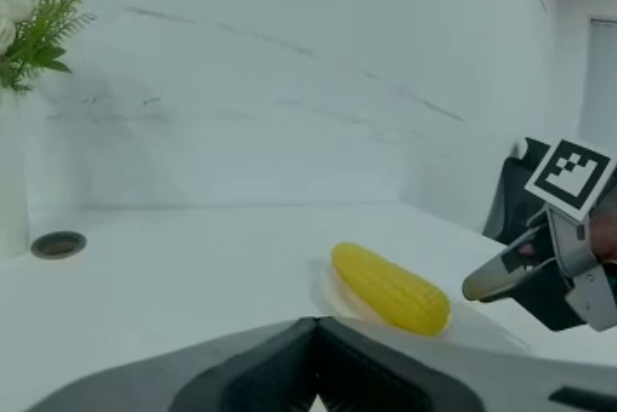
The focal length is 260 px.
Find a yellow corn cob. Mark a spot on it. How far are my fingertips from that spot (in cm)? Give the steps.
Where the fingertips would meet: at (329, 313), depth ≈ 11.0 cm
Yellow corn cob: at (402, 296), depth ≈ 24.3 cm
Forward = object depth - fingertip depth = 24.3 - 11.0 = 13.3 cm
Right of the fingertips ≈ 8.2 cm
Down from the fingertips ≈ 4.9 cm
Distance = √(forward² + right² + down²) = √(13.3² + 8.2² + 4.9²) = 16.4 cm
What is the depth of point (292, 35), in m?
0.464
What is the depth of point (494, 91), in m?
1.001
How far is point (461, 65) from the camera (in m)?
0.799
